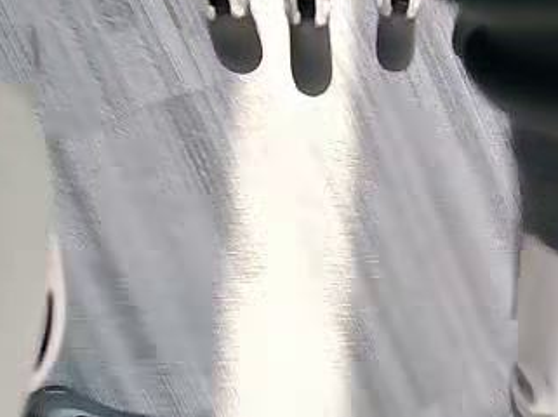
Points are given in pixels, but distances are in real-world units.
Determine the distance from pixel (310, 205) to pixel (484, 40). Tell me briefly.

The distance is about 54.7 cm.

In the actual world, pixel (517, 393) is how far from pixel (79, 32)? Tell me briefly.

Best guess: 59.5 cm.

Are the camera and pixel (484, 40) more than 10 cm apart? Answer yes or no.

No.

I need to know: is pixel (310, 205) nearer the camera than pixel (517, 393) is? Answer yes or no.

No.

Say whether pixel (216, 101) is located less than 20 cm from the camera that shot this. Answer yes or no.

No.

Camera-to-pixel (407, 355) range? Tell me briefly.

The camera is 62.2 cm from pixel (407, 355).

the depth at pixel (79, 32)? Tell me briefly.

The camera is 59.1 cm from pixel (79, 32).

20 cm: is pixel (139, 183) farther than that from the camera? Answer yes or no.

Yes.

